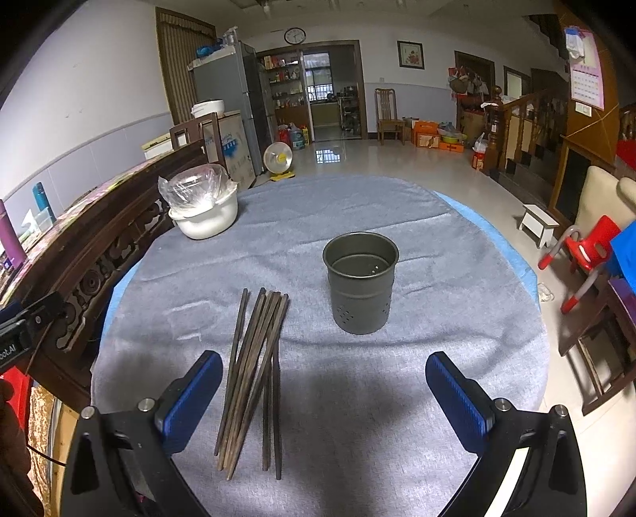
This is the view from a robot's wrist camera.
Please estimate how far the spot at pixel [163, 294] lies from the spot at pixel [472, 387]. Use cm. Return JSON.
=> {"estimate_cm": 48.9}
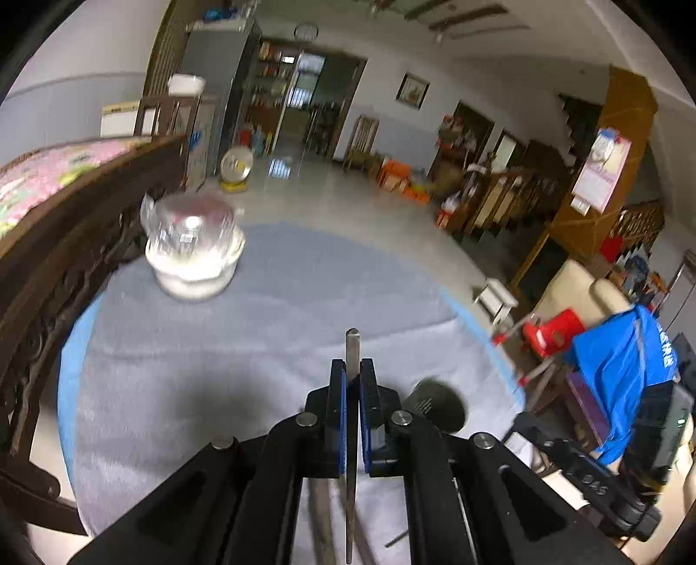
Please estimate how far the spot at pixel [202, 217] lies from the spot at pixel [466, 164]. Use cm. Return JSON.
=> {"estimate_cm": 537.5}
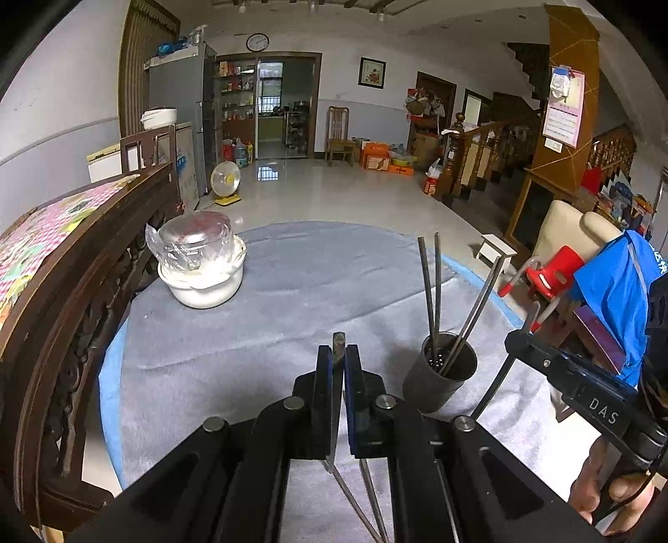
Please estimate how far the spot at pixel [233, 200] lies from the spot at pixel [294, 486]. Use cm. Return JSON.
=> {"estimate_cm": 263.5}
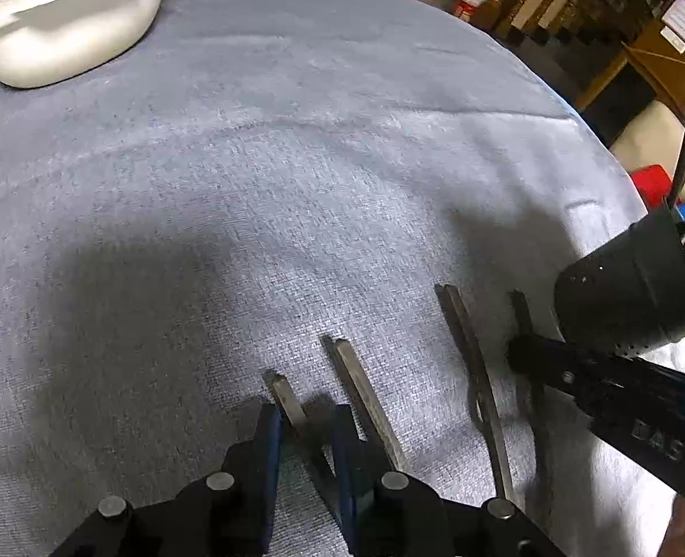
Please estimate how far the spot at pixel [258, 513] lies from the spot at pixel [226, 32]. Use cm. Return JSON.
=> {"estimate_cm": 31.5}
